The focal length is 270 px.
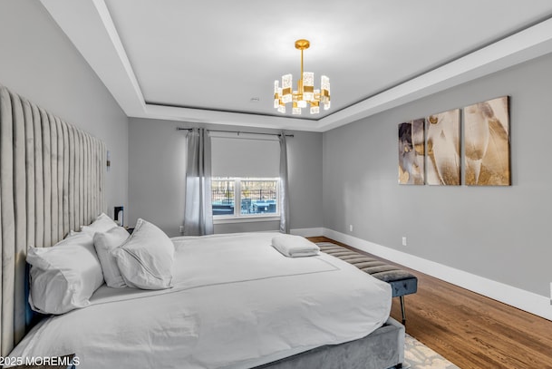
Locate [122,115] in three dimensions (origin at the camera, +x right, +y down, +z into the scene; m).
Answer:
(-2.57, -1.16, 4.63)

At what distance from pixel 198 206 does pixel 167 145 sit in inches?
51.9

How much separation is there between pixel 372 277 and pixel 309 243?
2.61ft

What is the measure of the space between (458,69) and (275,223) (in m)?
4.30

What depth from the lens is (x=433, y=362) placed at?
2.01 m

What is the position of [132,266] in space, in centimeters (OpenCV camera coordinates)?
(-92, 52, 177)

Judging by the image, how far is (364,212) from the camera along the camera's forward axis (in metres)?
5.15

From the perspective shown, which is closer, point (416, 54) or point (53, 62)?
point (53, 62)

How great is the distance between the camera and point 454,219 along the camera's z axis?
3528mm

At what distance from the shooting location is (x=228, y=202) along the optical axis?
5.83 m

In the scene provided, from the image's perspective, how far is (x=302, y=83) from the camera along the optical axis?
110 inches

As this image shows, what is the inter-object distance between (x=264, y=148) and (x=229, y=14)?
3.72 meters

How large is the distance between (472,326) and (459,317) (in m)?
0.17

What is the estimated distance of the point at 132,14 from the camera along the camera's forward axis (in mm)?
2334

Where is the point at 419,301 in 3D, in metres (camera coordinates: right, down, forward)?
(1.59, 1.30, 3.02)

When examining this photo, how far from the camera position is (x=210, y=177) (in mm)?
5508

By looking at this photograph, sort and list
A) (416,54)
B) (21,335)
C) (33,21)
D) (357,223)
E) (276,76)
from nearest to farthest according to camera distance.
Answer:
(21,335) → (33,21) → (416,54) → (276,76) → (357,223)

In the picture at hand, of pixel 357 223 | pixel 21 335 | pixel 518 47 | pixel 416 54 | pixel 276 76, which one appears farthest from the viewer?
pixel 357 223

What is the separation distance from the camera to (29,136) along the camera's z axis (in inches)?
58.7

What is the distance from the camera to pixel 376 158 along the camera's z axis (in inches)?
192

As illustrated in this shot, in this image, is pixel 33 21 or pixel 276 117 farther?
pixel 276 117

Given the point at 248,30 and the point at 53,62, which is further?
the point at 248,30

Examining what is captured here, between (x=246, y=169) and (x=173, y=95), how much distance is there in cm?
206
